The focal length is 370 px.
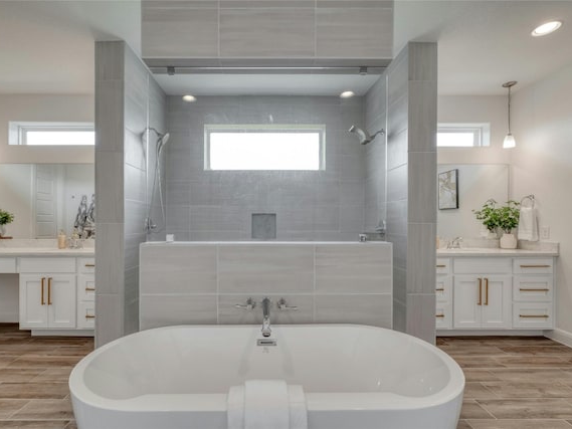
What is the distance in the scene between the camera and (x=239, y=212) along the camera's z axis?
2311 millimetres

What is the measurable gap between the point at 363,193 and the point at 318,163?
1.16ft

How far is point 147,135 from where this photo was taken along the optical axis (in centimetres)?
246

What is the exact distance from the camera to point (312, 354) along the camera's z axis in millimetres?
1955

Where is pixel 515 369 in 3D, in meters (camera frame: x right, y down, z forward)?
(1.70, 1.15, 2.76)

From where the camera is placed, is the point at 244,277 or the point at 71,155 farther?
the point at 71,155

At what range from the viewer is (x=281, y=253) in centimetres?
213

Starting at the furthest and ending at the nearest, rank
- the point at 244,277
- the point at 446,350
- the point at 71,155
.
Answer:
1. the point at 71,155
2. the point at 446,350
3. the point at 244,277

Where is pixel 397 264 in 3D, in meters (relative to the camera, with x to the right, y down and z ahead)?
(0.79, 0.36, 2.63)

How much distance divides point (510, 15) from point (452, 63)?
2.30ft

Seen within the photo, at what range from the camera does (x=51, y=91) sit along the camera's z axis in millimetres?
3730

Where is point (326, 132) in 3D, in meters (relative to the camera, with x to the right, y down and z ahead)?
(0.26, -0.53, 2.37)

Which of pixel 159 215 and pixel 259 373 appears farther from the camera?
pixel 159 215

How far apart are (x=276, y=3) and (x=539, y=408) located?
281 centimetres

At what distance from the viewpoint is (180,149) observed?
236 cm

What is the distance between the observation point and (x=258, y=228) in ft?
7.44

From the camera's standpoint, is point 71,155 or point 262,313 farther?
point 71,155

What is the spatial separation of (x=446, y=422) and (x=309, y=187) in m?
1.47

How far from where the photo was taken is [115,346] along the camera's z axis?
1.71 m

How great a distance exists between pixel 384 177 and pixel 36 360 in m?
2.98

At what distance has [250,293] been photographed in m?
2.11

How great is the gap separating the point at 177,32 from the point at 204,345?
1.77 meters

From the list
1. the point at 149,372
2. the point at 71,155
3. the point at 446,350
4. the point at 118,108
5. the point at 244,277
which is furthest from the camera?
the point at 71,155
